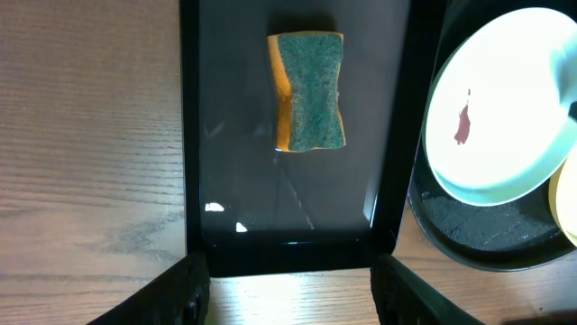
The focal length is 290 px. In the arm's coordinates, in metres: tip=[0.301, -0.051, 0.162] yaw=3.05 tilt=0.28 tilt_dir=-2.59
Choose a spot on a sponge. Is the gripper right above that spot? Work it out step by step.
Sponge: pixel (305, 52)
Going straight down, the gripper lands at: (246, 146)
Gap right in the image ~ 0.043 m
Gap up in the image ~ 0.076 m
Image right, in the arm's axes = (cos(yaw), sin(yaw)) = (cos(3.05), sin(3.05)) = (-0.996, 0.091)
Image up, in the arm's axes = (-sin(yaw), cos(yaw)) = (-0.091, -0.996)
Move = gap right * image right + gap up * image up = 0.043 * (-0.996, 0.091) + 0.076 * (-0.091, -0.996) = (-0.050, -0.072) m
New position = tip + move = (0.301, -0.051) + (-0.050, -0.072) = (0.251, -0.123) m
Distance to move = sqrt((-0.050)**2 + (-0.072)**2) = 0.088 m
Lined up (within 0.02 m)? 0.088 >= 0.02, so no
